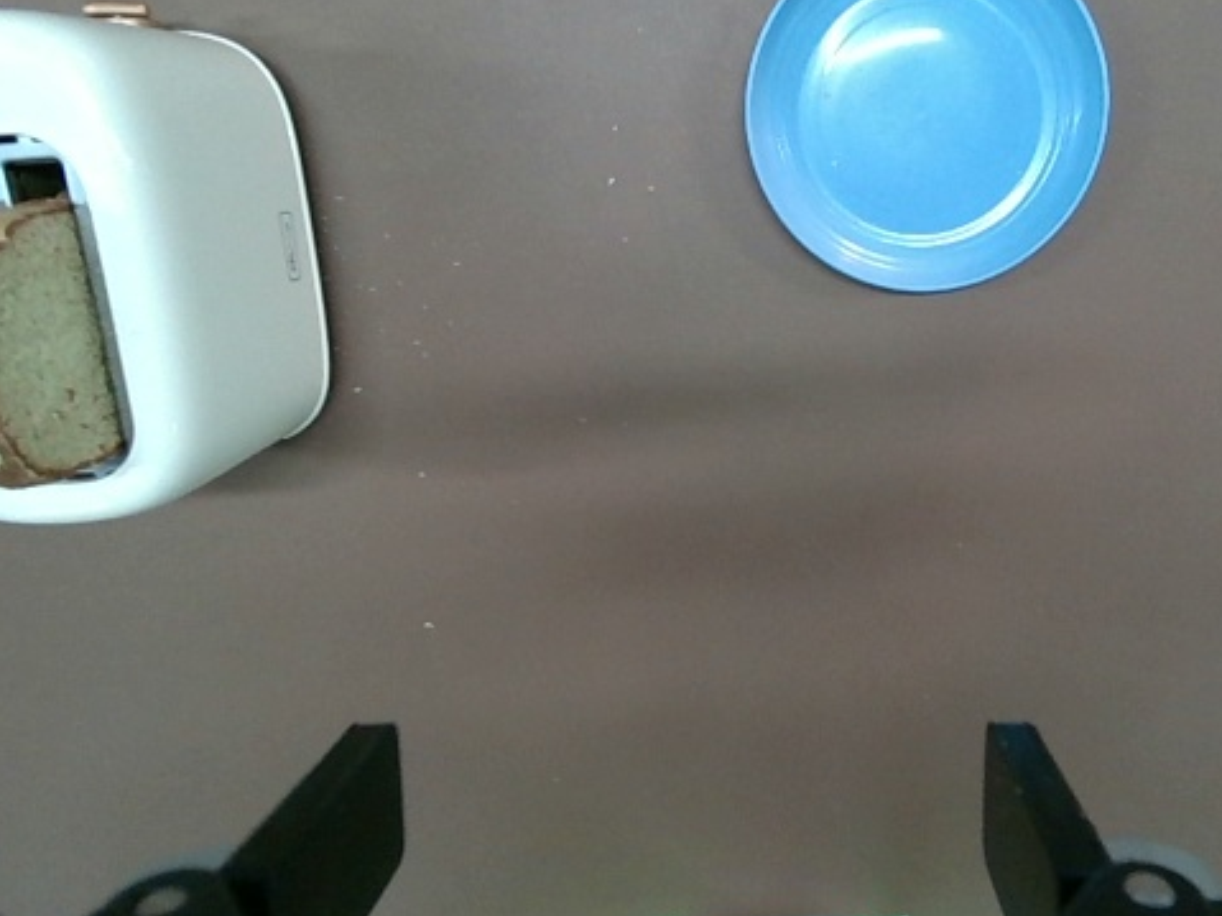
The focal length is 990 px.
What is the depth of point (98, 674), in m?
0.64
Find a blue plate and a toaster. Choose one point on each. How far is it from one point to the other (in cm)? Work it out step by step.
Blue plate: pixel (929, 67), depth ≈ 55.1 cm
Toaster: pixel (164, 131), depth ≈ 43.3 cm
Offset across the image ≈ 36.4 cm
Depth offset = 55.1 - 43.3 = 11.8 cm
Straight-line distance = √(offset across the image² + depth offset²) = √(36.4² + 11.8²) = 38.3 cm
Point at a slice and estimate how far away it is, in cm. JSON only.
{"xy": [21, 361], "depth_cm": 37.9}
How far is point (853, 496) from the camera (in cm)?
61.5
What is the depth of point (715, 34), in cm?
55.4
